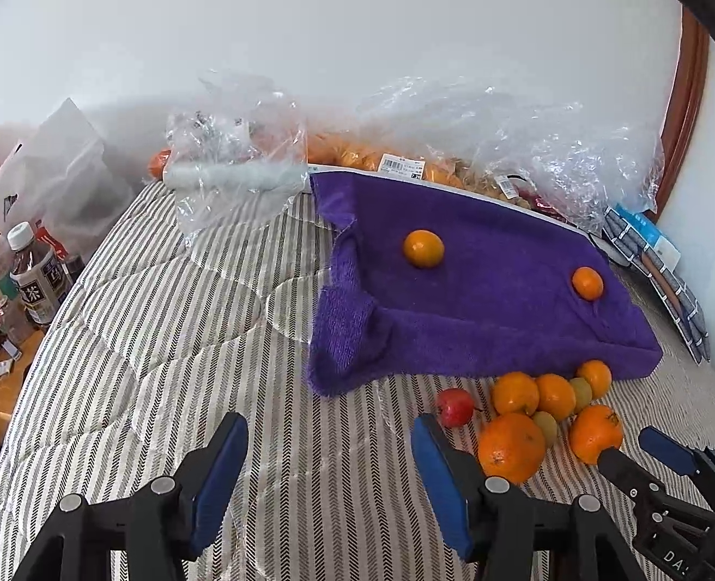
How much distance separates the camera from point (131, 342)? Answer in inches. I'd estimate 7 inches.
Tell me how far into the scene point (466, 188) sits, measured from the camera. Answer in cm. Roughly 43 centimetres.
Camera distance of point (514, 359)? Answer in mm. I'd estimate 211 millimetres.
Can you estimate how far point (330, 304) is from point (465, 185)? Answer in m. Around 0.34 metres, point to point.
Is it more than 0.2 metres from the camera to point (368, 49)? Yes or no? Yes.
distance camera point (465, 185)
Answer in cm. Roughly 44 centimetres.
